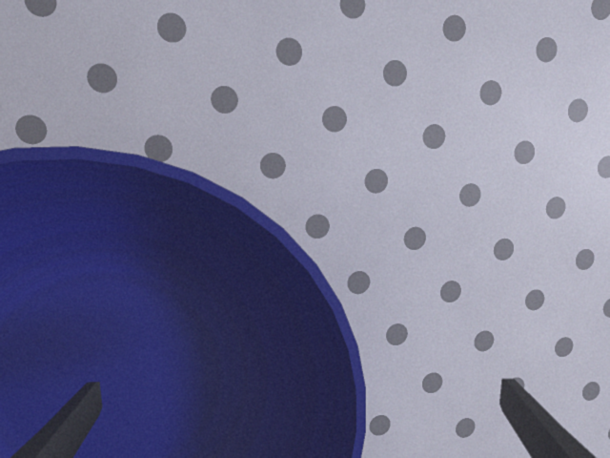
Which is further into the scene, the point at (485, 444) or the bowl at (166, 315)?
The point at (485, 444)
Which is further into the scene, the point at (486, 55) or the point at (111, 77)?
The point at (486, 55)
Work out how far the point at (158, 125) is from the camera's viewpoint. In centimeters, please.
About 15.7 centimetres
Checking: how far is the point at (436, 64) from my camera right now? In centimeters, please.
About 17.2 centimetres
